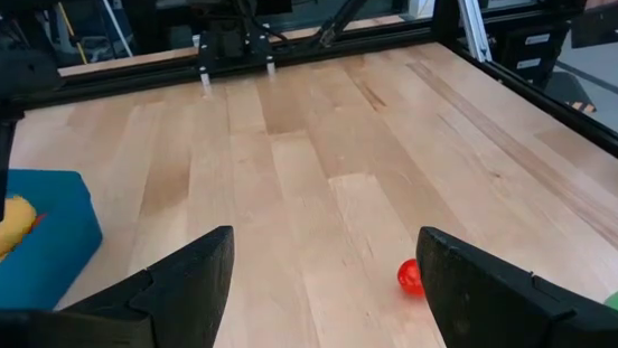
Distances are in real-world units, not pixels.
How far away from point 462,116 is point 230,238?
1.362ft

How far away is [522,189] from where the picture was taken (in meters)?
0.339

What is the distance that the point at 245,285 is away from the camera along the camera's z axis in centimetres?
27.5

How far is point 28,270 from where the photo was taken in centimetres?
24.0

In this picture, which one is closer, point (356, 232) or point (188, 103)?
point (356, 232)

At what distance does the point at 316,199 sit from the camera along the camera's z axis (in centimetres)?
34.7

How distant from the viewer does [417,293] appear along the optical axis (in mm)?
253

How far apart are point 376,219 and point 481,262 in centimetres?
24.3

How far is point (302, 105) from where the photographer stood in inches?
19.55

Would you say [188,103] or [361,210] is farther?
[188,103]

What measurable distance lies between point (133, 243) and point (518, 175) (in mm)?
367

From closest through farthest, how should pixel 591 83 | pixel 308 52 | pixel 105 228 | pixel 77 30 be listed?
1. pixel 105 228
2. pixel 308 52
3. pixel 77 30
4. pixel 591 83

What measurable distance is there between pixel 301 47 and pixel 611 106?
7.081 ft

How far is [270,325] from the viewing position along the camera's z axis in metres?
0.249

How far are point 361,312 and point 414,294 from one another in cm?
4.1

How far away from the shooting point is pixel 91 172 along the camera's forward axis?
407 millimetres

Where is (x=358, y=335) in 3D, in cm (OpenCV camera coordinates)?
(3.3, 10.7, 24.0)

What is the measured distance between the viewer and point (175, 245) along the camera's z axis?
312mm

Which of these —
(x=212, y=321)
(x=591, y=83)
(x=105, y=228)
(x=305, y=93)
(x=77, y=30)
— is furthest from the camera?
(x=591, y=83)

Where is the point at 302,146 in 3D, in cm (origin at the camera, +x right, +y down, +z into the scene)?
(-0.8, -3.2, 42.0)

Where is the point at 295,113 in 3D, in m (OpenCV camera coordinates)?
(-0.019, -0.080, 0.481)

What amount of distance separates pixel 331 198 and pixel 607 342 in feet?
0.978

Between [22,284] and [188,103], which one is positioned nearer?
[22,284]
